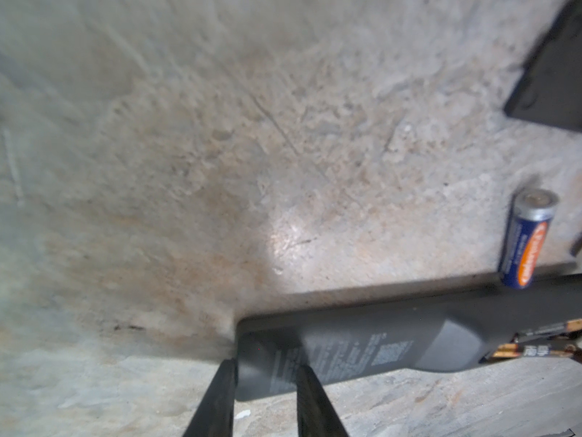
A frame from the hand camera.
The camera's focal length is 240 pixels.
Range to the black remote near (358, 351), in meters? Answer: Roughly 0.096 m
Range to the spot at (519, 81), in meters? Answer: Roughly 0.072 m
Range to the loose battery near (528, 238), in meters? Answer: Roughly 0.098 m
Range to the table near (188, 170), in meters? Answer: Roughly 0.054 m
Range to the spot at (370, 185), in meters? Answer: Roughly 0.074 m
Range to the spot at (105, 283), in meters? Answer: Roughly 0.060 m
